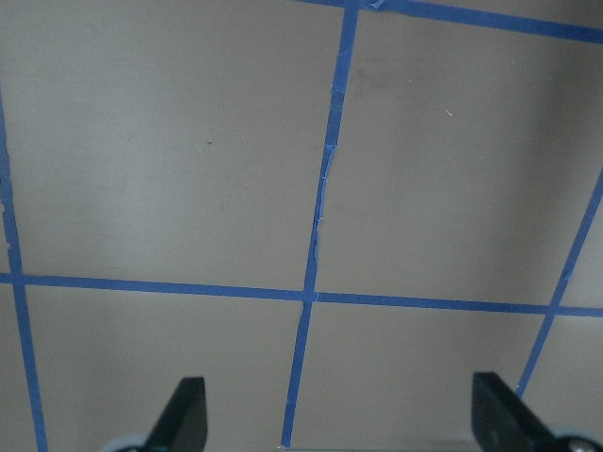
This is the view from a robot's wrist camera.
<question>Is the point at column 438, row 360 out past 0.2 metres from the camera? Return a boolean.</question>
<answer>True</answer>
<question>What's the depth of the point at column 351, row 191 in this frame? Use a full sentence.</question>
<answer>From the look of it, the point at column 351, row 191 is 0.355 metres from the camera.</answer>
<question>Let me know the depth of the point at column 295, row 262. Use a full sentence.</question>
<answer>The point at column 295, row 262 lies at roughly 0.376 metres from the camera.</answer>
<question>If I'm looking through this camera, how far away is the point at column 434, row 225? Use a full sentence.</question>
<answer>Measured from the camera, the point at column 434, row 225 is 0.373 metres away.</answer>
<question>how far away is the point at column 527, row 65 from the camera in this shot
Use a full sentence.</question>
<answer>The distance between the lens and the point at column 527, row 65 is 0.327 metres.</answer>
<question>How far back from the lens is the point at column 310, row 333? Use a full sentence.</question>
<answer>From where the picture was taken, the point at column 310, row 333 is about 0.406 metres away.</answer>
